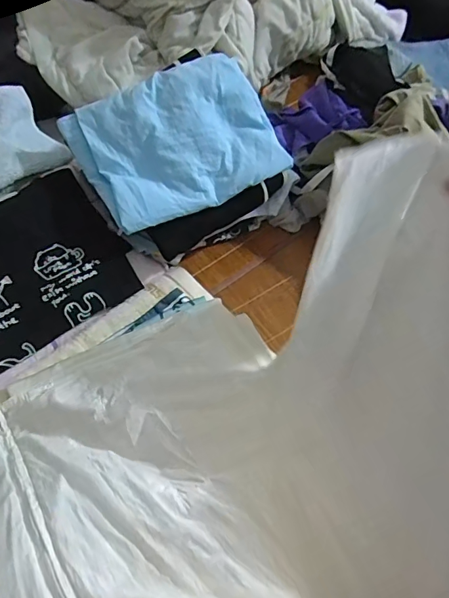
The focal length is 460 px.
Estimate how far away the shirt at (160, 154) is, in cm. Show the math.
Edges: (88, 182), (257, 92)
True size: about 26.0 cm
Apparent size = sqrt((257 - 88)^2 + (182 - 92)^2) = 191 px
Depth = focal length * true size / apparent size = 460 * 26.0 / 191 = 62.6 cm
